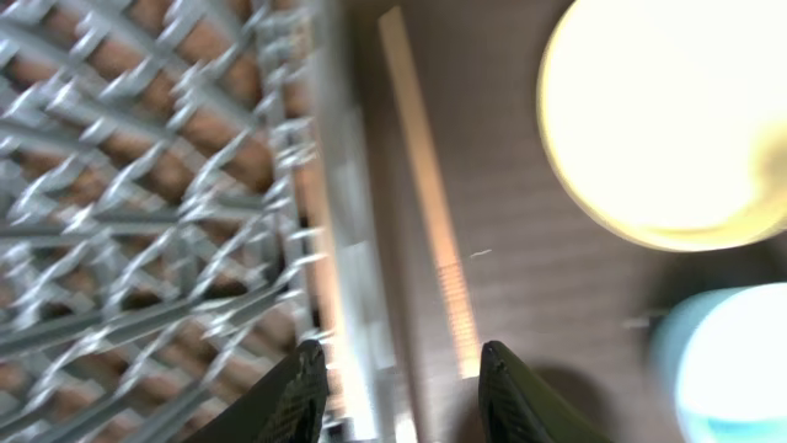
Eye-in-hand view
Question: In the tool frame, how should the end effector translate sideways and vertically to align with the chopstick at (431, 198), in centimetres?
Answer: right: 2.2 cm and down: 2.7 cm

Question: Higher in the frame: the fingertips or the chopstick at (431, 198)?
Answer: the chopstick at (431, 198)

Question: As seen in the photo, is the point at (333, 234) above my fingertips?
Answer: yes

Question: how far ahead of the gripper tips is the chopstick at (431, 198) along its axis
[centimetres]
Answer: 16.6 cm

